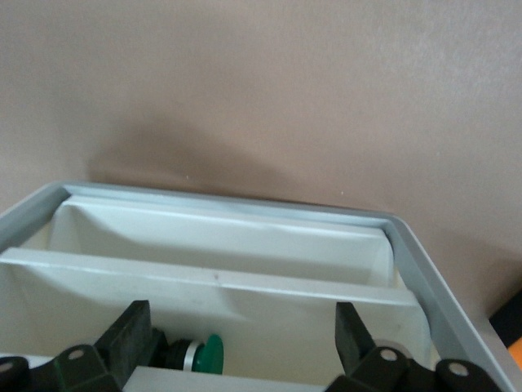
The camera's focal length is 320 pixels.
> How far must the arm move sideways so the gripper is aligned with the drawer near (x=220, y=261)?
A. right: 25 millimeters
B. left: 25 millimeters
B
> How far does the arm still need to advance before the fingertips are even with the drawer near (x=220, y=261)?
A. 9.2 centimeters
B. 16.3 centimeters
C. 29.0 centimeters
A
